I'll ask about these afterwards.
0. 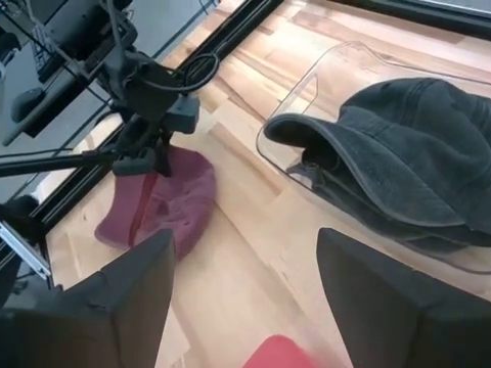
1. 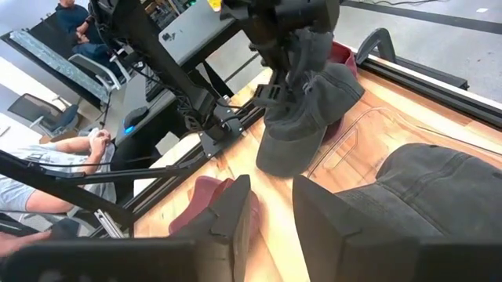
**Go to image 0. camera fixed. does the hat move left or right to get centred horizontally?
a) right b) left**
a

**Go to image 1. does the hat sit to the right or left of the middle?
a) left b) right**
b

